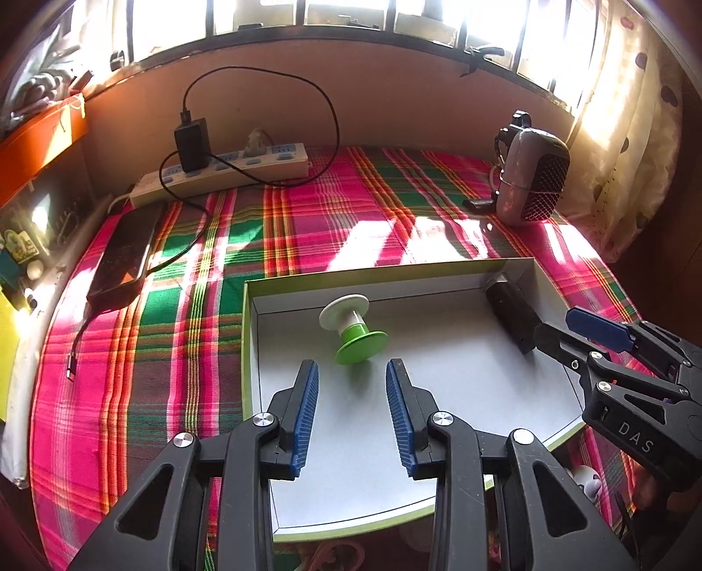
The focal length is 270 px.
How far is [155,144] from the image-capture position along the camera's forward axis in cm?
30.4

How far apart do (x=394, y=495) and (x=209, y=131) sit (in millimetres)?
496

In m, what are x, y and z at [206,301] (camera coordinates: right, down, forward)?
(-0.113, 0.002, 0.191)

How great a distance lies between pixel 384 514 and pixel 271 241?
0.23 m

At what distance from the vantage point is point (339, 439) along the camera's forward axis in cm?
13.8

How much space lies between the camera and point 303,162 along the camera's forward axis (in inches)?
12.11

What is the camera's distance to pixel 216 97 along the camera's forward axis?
289 mm

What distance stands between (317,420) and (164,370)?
4.47 inches

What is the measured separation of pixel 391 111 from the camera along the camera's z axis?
0.38 meters

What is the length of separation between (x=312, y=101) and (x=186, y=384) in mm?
417

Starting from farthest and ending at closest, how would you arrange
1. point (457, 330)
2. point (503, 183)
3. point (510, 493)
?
point (503, 183) > point (457, 330) > point (510, 493)

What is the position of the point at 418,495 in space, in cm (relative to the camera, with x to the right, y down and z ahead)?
(3.8, 11.0, 11.9)

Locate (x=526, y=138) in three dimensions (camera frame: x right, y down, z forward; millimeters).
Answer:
(195, -178, 215)

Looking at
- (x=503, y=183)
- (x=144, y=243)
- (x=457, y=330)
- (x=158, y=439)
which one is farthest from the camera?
(x=503, y=183)

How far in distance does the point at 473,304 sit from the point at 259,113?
1.321 ft

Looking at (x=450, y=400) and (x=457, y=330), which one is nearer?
(x=450, y=400)

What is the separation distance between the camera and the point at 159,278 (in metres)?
0.20

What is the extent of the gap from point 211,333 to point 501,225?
34.0 centimetres

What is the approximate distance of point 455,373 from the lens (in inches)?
6.68

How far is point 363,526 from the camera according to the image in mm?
84

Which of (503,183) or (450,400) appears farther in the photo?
(503,183)

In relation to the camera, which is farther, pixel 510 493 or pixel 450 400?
pixel 450 400

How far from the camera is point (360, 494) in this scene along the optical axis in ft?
0.39
